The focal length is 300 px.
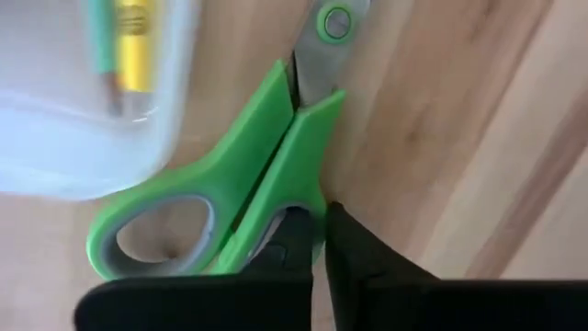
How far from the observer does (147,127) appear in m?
0.076

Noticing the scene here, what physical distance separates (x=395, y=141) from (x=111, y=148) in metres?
0.079

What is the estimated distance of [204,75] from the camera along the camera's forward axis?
0.242 ft

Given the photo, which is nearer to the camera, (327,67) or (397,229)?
(327,67)

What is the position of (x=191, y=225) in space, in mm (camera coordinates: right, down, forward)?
(-31, 17, 89)

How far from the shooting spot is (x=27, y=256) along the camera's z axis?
0.277ft

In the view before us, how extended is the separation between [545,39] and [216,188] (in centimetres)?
10.2

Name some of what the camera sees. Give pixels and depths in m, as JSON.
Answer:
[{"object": "scissors", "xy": [247, 183], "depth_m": 0.082}]

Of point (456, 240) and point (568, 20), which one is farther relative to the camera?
point (456, 240)

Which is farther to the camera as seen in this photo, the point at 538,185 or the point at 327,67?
the point at 538,185

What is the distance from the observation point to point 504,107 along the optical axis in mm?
91

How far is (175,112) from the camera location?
2.97 inches

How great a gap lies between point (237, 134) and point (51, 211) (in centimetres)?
5.5

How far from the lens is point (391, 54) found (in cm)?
8.0

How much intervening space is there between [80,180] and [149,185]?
18 mm

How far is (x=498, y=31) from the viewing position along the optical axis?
0.082 metres

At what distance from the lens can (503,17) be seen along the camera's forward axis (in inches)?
3.17

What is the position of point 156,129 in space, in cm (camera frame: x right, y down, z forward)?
(-3.6, -1.0, 7.6)
